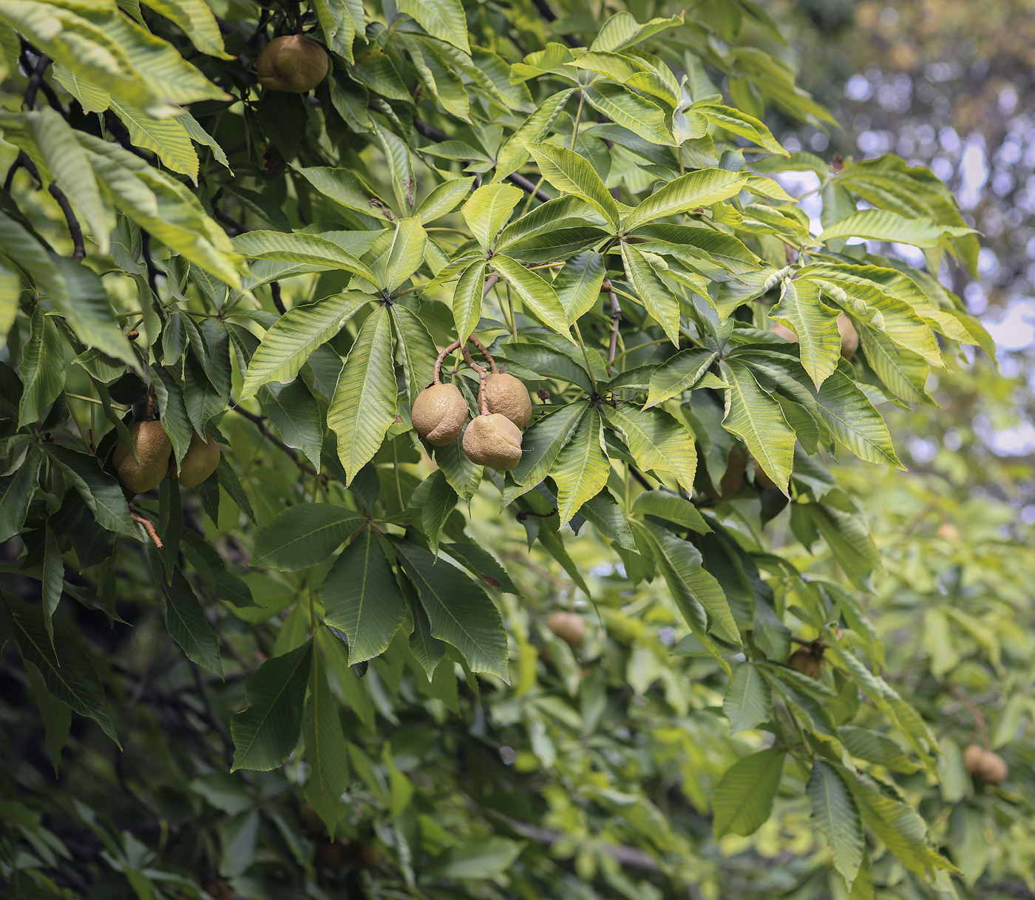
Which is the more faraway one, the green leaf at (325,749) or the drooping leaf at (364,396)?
the green leaf
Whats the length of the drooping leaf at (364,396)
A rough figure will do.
129 millimetres
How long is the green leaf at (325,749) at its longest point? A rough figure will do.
154 millimetres
